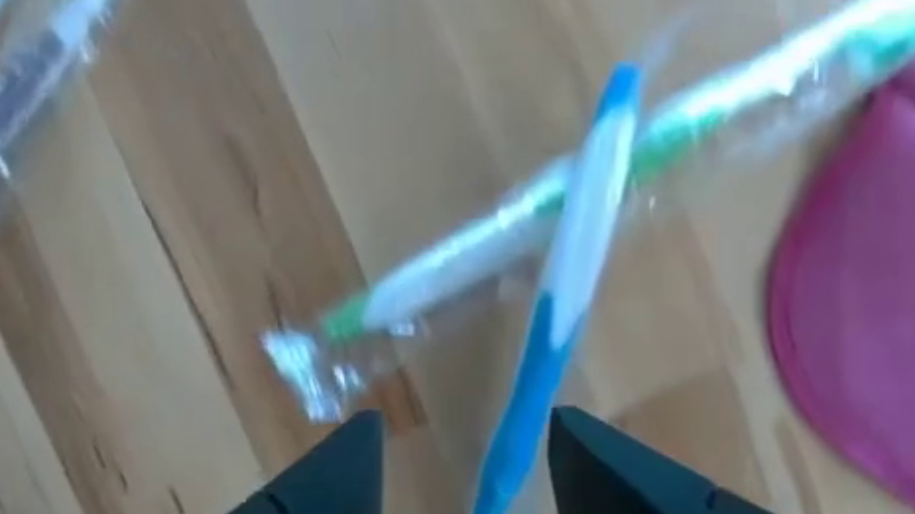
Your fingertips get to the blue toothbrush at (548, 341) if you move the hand 1.9cm right, 0.0cm up and 3.8cm forward.
